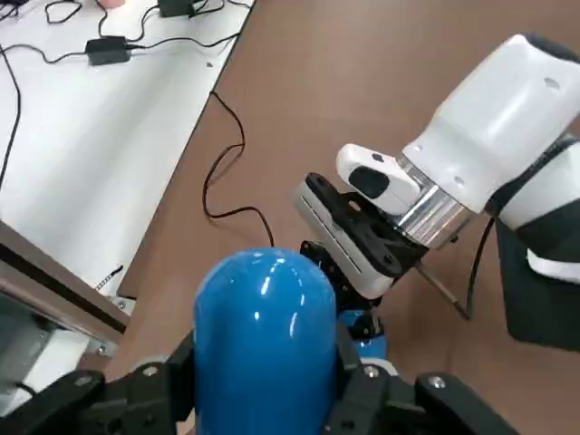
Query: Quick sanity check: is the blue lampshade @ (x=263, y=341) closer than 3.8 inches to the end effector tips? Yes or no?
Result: yes
